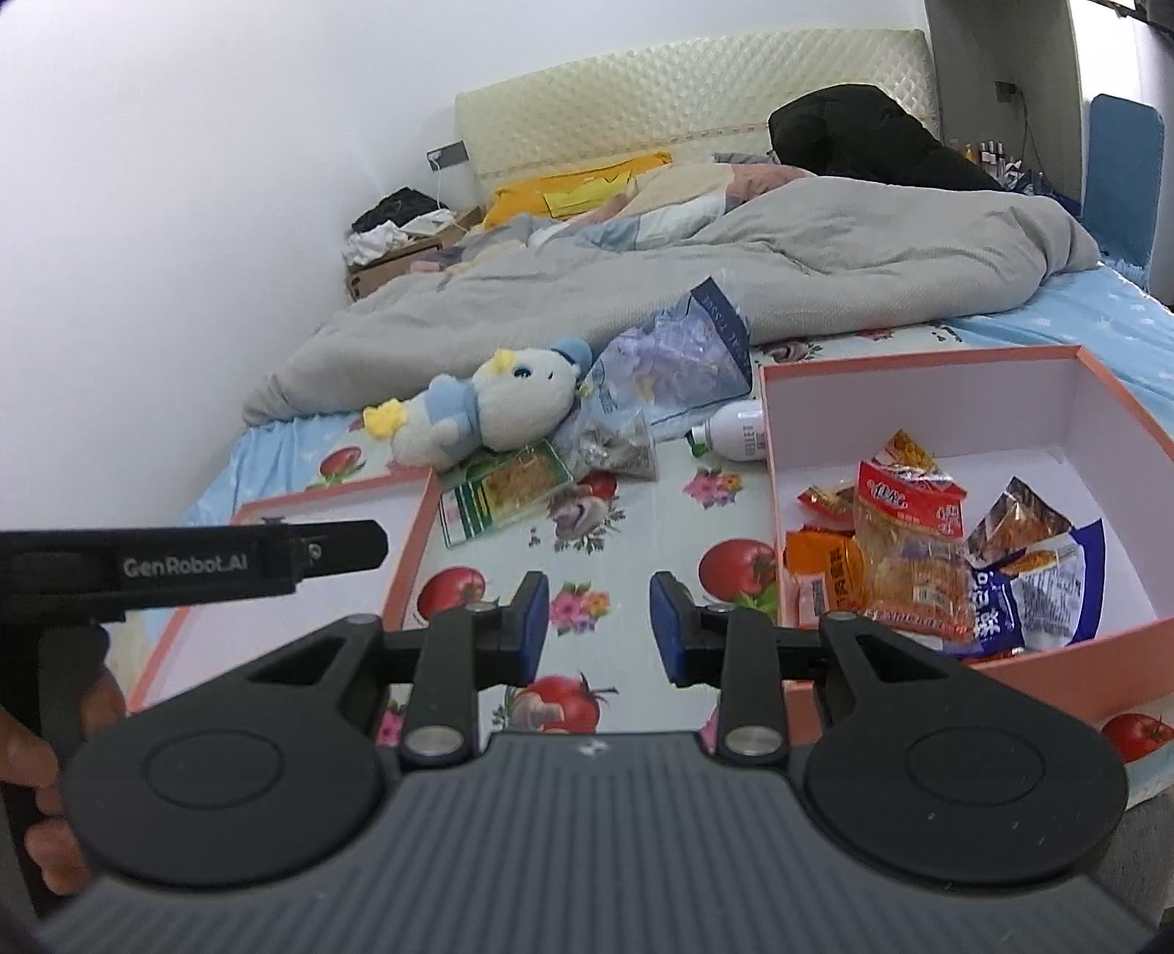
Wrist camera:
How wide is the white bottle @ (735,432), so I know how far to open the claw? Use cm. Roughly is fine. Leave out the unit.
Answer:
5
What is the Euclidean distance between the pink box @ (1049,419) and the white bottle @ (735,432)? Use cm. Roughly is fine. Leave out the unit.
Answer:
33
